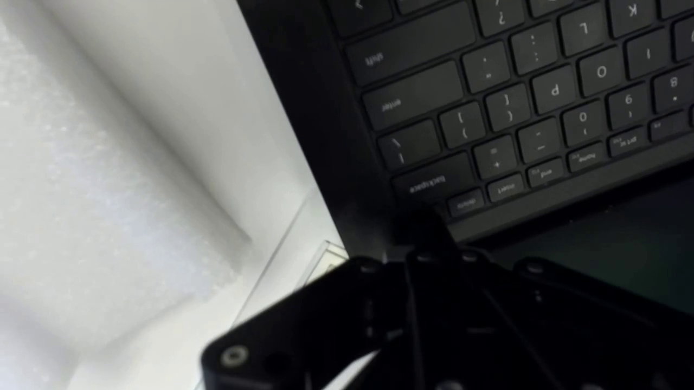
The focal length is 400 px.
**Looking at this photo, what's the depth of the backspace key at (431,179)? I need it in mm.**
approx. 164 mm

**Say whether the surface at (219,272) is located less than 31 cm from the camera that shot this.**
yes

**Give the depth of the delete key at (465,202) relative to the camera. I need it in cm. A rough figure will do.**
approx. 17 cm

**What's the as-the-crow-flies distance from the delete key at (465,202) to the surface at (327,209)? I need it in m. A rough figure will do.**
approx. 0.06 m

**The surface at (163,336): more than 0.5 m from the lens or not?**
no

